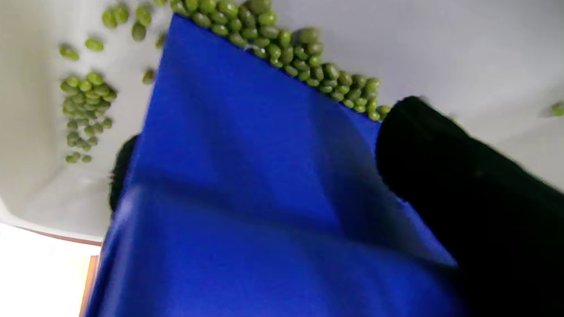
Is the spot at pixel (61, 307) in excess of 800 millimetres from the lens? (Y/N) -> N
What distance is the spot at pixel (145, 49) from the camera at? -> 112 millimetres
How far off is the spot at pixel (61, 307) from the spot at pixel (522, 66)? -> 475 millimetres
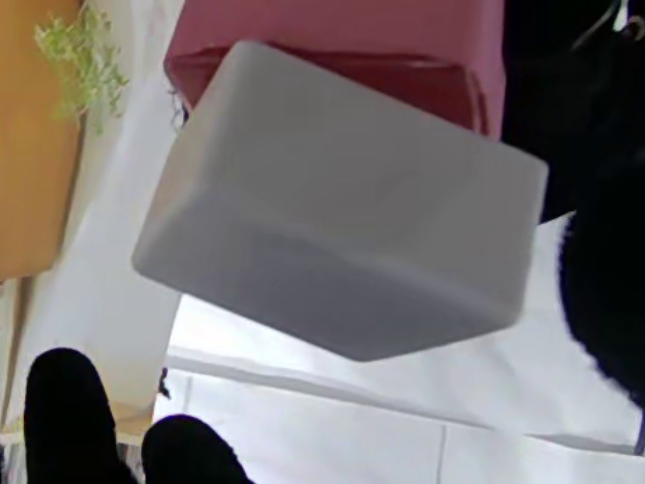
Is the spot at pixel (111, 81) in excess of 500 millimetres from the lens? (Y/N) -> Y
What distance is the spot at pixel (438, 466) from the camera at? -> 1966 millimetres
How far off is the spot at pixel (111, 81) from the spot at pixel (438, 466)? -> 1487 millimetres
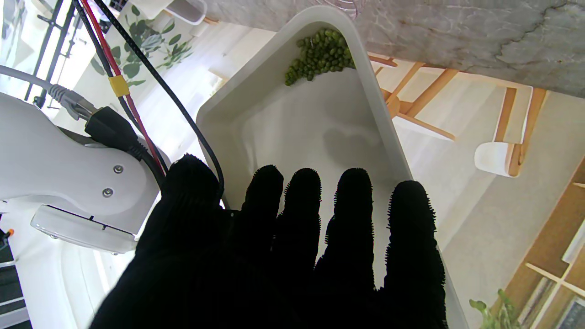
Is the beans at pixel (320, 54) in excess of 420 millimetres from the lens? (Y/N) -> N
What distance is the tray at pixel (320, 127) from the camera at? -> 222 millimetres
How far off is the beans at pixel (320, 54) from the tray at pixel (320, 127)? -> 59 millimetres
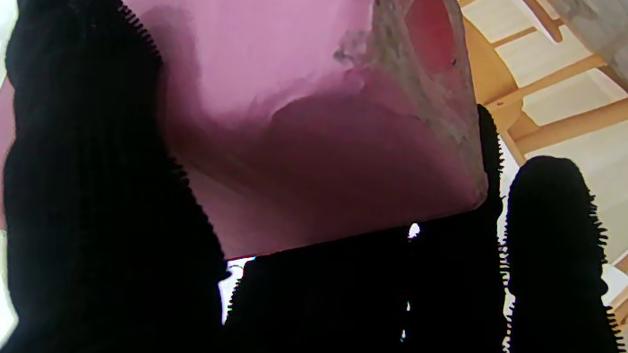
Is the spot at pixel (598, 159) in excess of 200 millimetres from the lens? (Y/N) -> Y
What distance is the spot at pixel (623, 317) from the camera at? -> 333 millimetres
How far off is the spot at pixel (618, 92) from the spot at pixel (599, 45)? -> 44 millimetres
